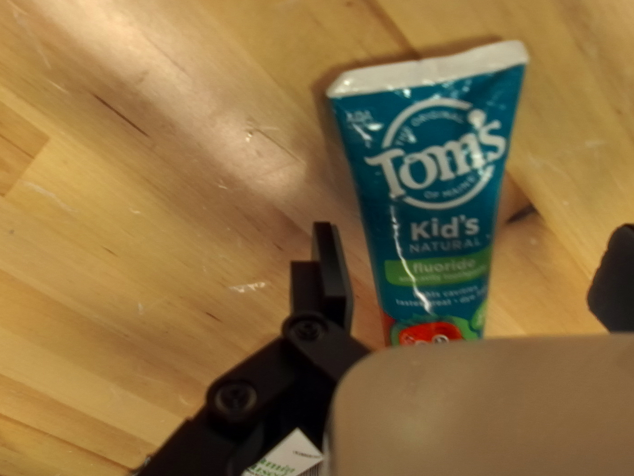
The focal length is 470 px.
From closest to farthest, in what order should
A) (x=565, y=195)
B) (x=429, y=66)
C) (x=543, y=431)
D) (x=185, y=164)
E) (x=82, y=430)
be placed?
1. (x=543, y=431)
2. (x=429, y=66)
3. (x=185, y=164)
4. (x=565, y=195)
5. (x=82, y=430)

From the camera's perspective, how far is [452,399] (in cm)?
7.0

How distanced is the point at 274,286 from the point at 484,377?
0.134 meters

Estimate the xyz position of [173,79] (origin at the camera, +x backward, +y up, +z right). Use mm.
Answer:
(-144, 50, -45)

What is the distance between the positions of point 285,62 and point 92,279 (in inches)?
4.79

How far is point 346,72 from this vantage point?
0.142 m

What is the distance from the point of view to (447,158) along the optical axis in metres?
0.145

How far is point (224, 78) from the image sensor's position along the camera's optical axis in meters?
0.145

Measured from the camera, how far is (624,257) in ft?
0.471

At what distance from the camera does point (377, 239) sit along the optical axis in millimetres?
162

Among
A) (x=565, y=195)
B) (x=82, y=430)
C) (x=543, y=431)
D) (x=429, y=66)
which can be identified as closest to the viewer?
(x=543, y=431)

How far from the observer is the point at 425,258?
16.1 centimetres

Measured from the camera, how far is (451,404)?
0.229 ft

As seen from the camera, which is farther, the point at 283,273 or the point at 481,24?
the point at 283,273

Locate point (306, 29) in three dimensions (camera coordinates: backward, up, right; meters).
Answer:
(-0.138, 0.061, -0.003)

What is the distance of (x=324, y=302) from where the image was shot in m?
0.109

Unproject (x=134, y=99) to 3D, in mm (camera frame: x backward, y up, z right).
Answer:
(-146, 45, -59)

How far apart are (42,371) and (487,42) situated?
0.244 meters

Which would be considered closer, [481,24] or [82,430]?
[481,24]

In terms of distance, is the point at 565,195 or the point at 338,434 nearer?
the point at 338,434

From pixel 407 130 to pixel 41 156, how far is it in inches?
4.86

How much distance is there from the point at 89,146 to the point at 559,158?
16.3 centimetres

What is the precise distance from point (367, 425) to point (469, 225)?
0.102m
